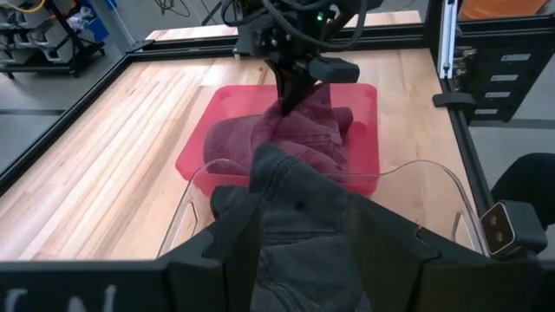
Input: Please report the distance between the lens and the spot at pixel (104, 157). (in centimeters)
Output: ~51 centimeters
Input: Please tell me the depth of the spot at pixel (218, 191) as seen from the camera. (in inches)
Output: ~12 inches
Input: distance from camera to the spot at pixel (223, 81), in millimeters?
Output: ~621 millimeters
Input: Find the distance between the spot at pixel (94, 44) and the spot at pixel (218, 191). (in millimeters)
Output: ~3750 millimeters
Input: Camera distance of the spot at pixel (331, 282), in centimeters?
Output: ~24 centimeters
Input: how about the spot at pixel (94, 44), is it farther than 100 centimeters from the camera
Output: yes
